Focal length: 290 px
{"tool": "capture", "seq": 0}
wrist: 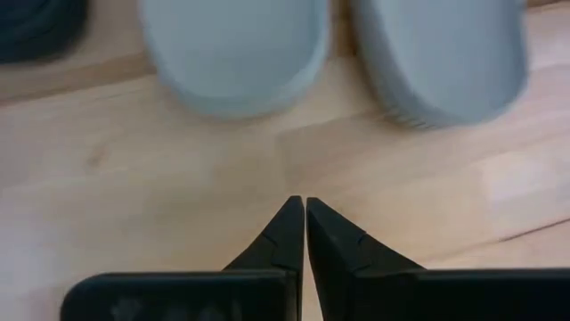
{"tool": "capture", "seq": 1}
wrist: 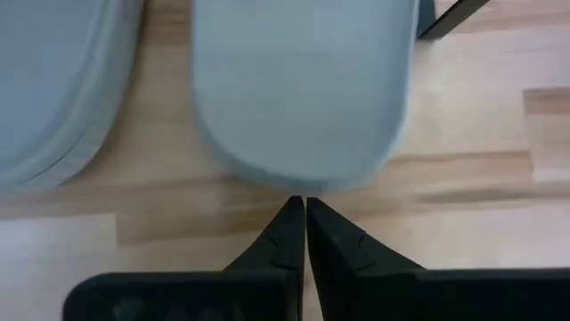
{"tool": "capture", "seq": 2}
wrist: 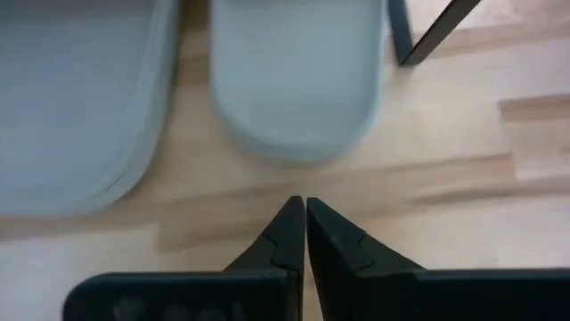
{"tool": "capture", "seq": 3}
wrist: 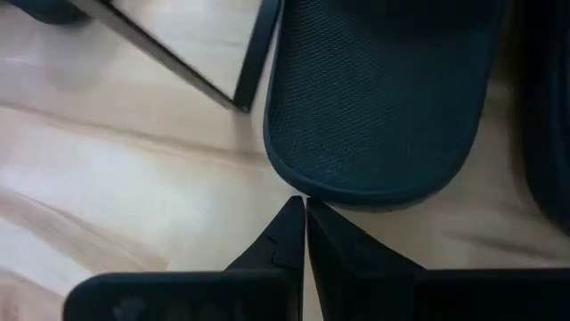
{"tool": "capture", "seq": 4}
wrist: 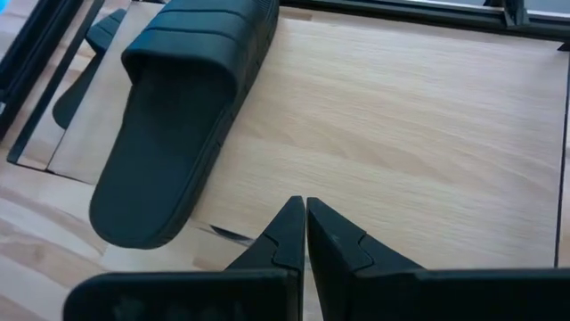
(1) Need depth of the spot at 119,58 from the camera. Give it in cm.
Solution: 29.6
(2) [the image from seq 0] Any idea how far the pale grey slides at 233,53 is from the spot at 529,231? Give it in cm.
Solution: 19.0
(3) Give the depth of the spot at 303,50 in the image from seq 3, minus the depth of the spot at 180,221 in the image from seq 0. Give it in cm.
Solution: -2.2
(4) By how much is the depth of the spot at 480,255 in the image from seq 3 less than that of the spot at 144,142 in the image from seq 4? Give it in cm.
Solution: 12.8
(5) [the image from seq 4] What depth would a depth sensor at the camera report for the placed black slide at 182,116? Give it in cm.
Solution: 23.0
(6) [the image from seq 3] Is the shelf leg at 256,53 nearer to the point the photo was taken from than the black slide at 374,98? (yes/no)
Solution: No
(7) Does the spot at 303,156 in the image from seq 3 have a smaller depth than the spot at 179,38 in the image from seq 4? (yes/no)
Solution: Yes
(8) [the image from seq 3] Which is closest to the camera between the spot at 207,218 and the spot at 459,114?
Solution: spot at 459,114
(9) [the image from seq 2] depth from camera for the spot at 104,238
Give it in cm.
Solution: 13.8
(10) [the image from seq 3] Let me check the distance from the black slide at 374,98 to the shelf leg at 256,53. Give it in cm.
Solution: 6.8
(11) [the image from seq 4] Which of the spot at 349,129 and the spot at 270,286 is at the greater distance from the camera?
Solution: spot at 349,129
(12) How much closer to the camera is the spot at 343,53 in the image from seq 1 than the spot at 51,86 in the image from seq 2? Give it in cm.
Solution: 2.8
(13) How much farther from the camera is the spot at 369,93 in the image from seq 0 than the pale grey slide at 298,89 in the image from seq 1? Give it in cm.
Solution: 5.7
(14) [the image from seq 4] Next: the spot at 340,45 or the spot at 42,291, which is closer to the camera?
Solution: spot at 340,45
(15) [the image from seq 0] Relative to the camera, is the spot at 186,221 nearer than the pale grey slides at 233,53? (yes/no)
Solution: No
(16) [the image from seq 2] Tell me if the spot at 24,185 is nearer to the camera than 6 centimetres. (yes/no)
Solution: No
